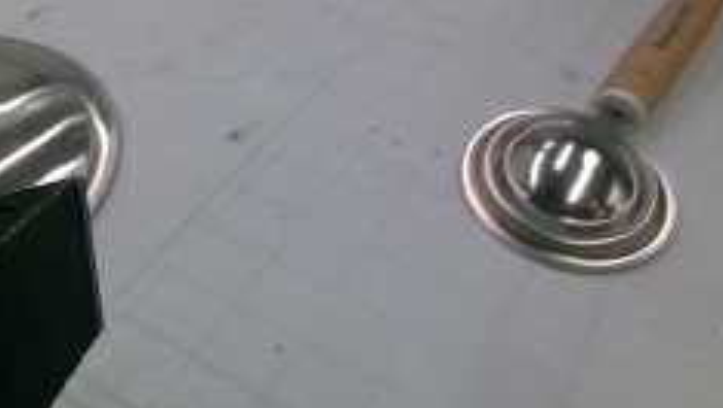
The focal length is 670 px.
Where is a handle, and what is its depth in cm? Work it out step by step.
Location: (650, 66)
Edge pixels: (646, 27), (689, 57)
Apparent size = sqrt((689 - 646)^2 + (57 - 27)^2) = 52 px
Real size ≈ 2.1 cm
Depth = focal length * real size / apparent size = 670 * 2.1 / 52 = 27.1 cm
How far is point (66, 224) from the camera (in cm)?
8.4
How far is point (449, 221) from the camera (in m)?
0.227
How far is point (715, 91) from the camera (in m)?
0.292
